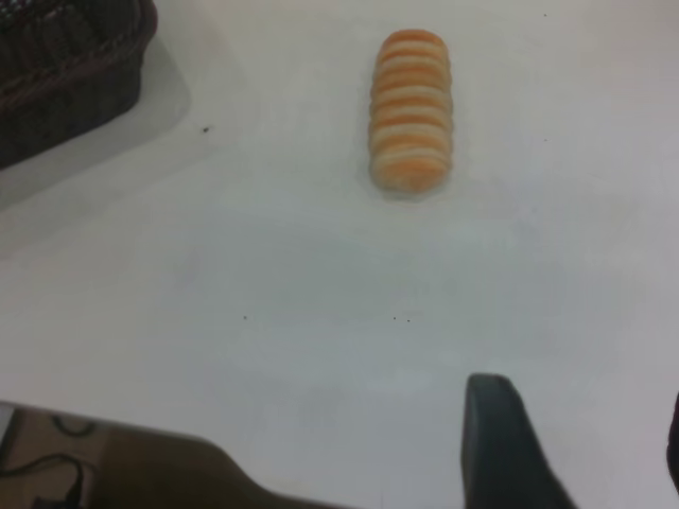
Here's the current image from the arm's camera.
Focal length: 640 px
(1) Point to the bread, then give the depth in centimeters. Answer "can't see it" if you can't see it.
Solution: x=411, y=111, 47.8 centimeters
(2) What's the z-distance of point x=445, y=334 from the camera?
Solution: I'd say 44.8 centimeters.
